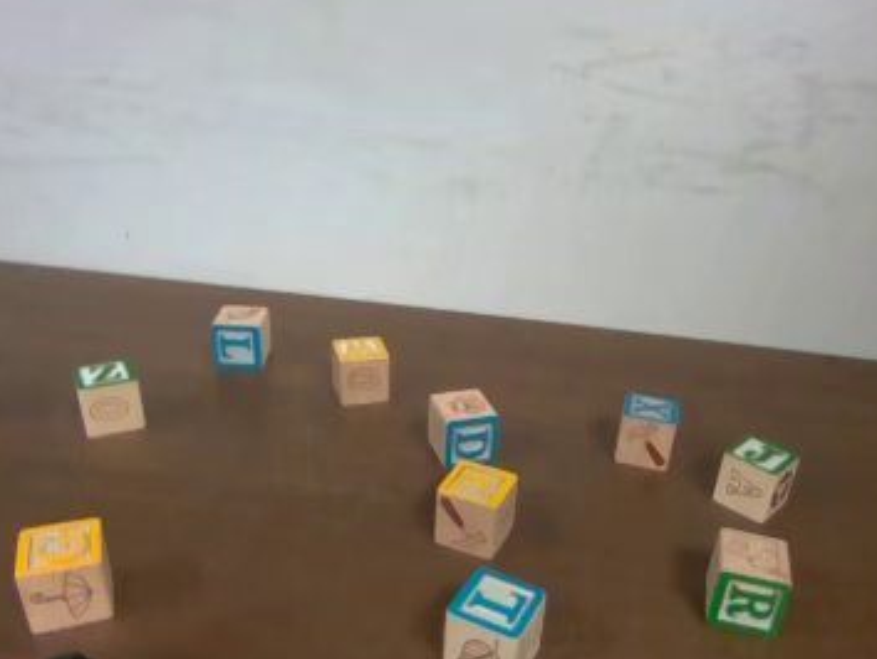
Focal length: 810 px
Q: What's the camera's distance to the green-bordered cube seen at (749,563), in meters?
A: 0.348 m
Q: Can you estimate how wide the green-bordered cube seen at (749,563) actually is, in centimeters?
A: 3.4 cm
